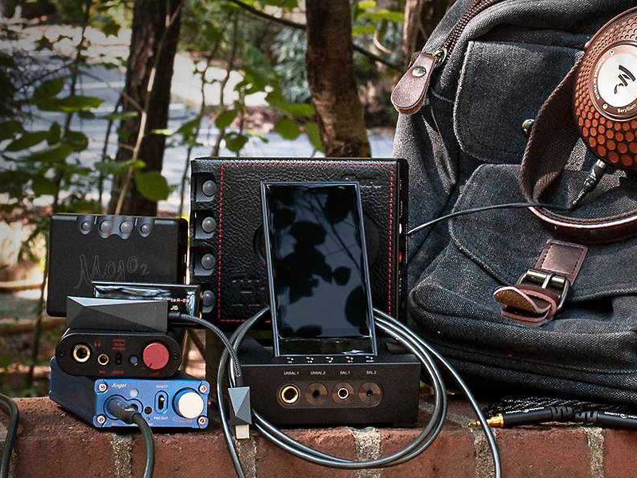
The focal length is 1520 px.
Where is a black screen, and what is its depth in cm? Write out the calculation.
Position in the image: (317, 268)
Endpoints: (305, 182), (329, 354)
Size in the image = sqrt((329 - 305)^2 + (354 - 182)^2) = 174 px
Real size: about 9.9 cm
Depth = focal length * real size / size in the image = 1520 * 9.9 / 174 = 86.5 cm
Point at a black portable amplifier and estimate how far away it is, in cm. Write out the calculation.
Position in the image: (245, 229)
Endpoints: (190, 243), (404, 213)
Size in the image = sqrt((404 - 190)^2 + (243 - 213)^2) = 216 px
Real size: about 13.1 cm
Depth = focal length * real size / size in the image = 1520 * 13.1 / 216 = 92.2 cm
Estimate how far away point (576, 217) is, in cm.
100.5
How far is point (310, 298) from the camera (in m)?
0.872
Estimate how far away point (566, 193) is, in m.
1.027
